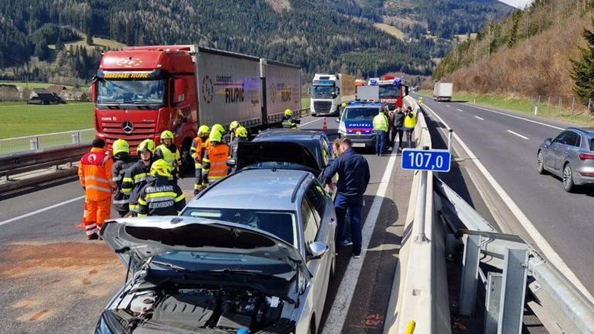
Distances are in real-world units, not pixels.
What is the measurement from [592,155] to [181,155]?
10813 mm

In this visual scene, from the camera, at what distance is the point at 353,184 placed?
6.81m

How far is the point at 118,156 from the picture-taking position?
755 centimetres

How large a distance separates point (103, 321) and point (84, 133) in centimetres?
1679

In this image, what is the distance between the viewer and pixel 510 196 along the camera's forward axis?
1061cm

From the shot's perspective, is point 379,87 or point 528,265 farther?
point 379,87

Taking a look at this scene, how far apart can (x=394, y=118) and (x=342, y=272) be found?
13426mm

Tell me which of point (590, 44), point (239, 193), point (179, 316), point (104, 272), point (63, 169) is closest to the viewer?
point (179, 316)

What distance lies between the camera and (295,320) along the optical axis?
3656 mm

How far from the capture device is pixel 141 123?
13344 millimetres

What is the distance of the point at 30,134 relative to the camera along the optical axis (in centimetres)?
3309

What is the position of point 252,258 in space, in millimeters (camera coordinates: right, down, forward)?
(-394, 815, 4184)

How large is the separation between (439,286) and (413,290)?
903 mm

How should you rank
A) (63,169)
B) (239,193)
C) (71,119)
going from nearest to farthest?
(239,193) < (63,169) < (71,119)

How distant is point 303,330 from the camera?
3.78 m

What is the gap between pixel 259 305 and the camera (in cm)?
388

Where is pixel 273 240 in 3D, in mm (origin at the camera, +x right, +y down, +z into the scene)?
(-170, 545, 3471)

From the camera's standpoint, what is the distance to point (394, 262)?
22.1 feet

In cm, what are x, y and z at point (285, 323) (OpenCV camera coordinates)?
(-9, 120, 362)

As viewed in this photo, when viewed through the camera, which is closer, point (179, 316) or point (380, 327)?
point (179, 316)

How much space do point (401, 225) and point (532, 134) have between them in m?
18.3

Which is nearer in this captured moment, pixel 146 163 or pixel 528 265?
pixel 528 265

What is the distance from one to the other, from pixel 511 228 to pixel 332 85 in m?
30.3
